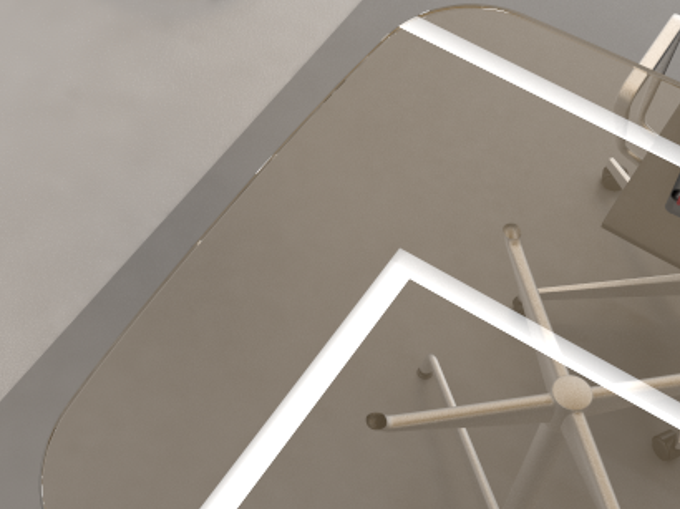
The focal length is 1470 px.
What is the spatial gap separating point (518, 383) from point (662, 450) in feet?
0.74

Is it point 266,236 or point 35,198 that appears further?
point 35,198

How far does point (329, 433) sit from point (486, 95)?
735 millimetres

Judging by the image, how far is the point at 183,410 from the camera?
2156 mm

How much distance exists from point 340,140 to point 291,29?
47.6 inches

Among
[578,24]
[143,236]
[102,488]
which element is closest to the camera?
[102,488]

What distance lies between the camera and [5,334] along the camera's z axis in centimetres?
304

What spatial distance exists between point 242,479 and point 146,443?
0.15 meters

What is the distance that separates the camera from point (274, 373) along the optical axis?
7.24ft

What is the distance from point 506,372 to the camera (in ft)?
7.40

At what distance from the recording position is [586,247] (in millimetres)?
2409

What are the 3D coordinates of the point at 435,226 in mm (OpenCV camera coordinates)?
(153, -46, 2403)

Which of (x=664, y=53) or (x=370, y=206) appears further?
(x=664, y=53)

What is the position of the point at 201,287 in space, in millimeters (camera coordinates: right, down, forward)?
(-216, 52, 2284)

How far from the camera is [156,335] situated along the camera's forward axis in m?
2.23

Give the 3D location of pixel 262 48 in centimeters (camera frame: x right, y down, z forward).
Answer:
(-19, -50, 359)

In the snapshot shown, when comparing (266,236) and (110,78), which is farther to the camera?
(110,78)

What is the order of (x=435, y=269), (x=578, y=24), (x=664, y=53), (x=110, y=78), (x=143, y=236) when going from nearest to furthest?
(x=435, y=269), (x=664, y=53), (x=143, y=236), (x=110, y=78), (x=578, y=24)

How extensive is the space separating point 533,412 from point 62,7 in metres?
1.89

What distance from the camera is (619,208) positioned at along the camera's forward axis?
246 cm

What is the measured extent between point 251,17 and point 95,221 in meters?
0.74

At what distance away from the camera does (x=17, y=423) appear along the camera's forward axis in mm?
2914

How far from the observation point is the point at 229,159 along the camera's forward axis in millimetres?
3366
